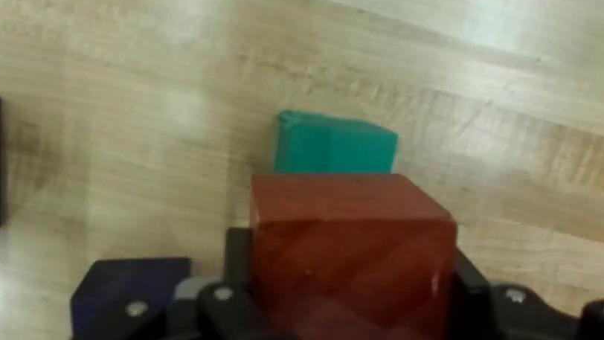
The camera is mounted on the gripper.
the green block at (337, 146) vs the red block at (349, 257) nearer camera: The red block
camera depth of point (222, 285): 0.123m
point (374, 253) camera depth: 0.137m
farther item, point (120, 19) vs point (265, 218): Point (120, 19)
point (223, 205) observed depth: 0.276m
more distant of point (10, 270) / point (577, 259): Point (577, 259)
